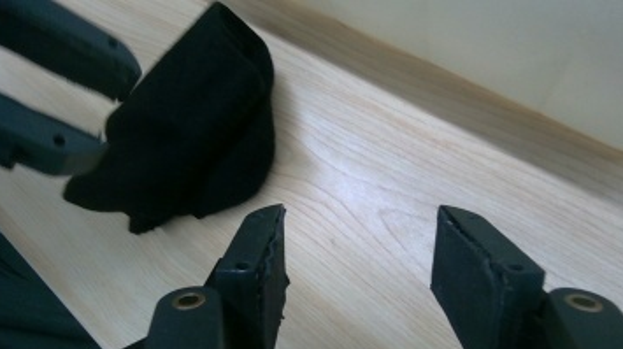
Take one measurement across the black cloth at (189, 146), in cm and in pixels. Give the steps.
Real size ≈ 10.8 cm
Opposite edges: (129, 214), (269, 57)
Size in the image = √((269 - 129)² + (214 - 57)²) = 210 px
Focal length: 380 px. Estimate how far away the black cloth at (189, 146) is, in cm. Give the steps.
Distance = focal length × real size / size in the image = 380 × 10.8 / 210 = 19.5 cm
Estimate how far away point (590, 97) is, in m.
0.137
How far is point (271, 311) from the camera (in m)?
0.077
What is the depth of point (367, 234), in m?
0.175
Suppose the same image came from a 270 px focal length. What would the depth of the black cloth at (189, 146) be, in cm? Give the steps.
Distance = focal length × real size / size in the image = 270 × 10.8 / 210 = 13.9 cm
